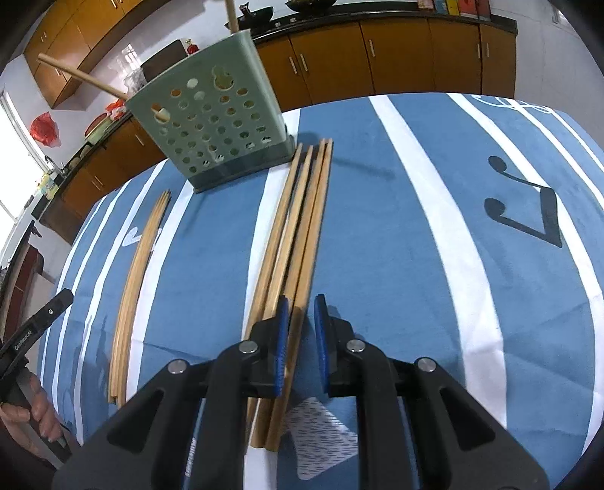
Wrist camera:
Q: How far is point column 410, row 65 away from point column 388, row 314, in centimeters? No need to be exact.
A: approximately 147 centimeters
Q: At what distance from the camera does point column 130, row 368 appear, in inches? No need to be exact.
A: approximately 6 inches
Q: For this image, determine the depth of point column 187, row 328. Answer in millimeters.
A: approximately 155 millimeters
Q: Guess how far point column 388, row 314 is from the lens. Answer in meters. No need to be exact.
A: approximately 0.12 meters
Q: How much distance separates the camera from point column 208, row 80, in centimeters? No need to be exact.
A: approximately 15 centimeters
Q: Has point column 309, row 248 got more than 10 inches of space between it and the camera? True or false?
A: false
